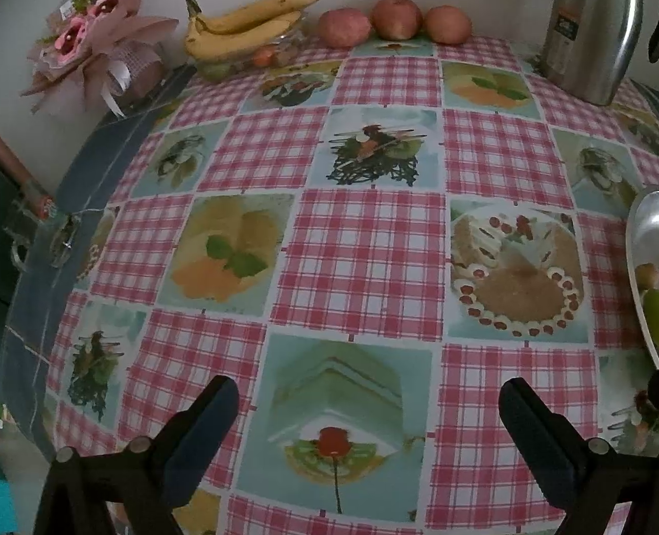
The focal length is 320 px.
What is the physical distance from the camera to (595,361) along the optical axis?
161mm

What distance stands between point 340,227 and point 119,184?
1.119 feet

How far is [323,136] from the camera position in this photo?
306 mm

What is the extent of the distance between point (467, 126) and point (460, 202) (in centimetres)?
10.7

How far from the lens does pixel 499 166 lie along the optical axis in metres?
0.249

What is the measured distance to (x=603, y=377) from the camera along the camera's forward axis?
0.153 meters

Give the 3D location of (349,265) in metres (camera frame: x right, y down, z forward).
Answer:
(0.015, -0.001, 0.236)

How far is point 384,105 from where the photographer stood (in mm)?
311

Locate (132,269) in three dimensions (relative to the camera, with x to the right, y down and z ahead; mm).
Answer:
(-210, -1, 285)

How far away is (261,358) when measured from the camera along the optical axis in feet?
0.709

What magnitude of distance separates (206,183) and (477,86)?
33.4cm

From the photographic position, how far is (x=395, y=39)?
1.264 feet

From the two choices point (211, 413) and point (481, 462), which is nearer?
point (211, 413)

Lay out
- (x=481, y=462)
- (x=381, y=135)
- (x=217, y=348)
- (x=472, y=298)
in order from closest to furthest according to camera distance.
(x=481, y=462) → (x=472, y=298) → (x=217, y=348) → (x=381, y=135)

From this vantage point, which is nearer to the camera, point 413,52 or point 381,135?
point 381,135

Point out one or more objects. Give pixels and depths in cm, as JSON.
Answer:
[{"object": "round table", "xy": [371, 253], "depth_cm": 23.6}]

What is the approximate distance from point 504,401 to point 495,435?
0.105 metres

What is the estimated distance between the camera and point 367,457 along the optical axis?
0.559ft
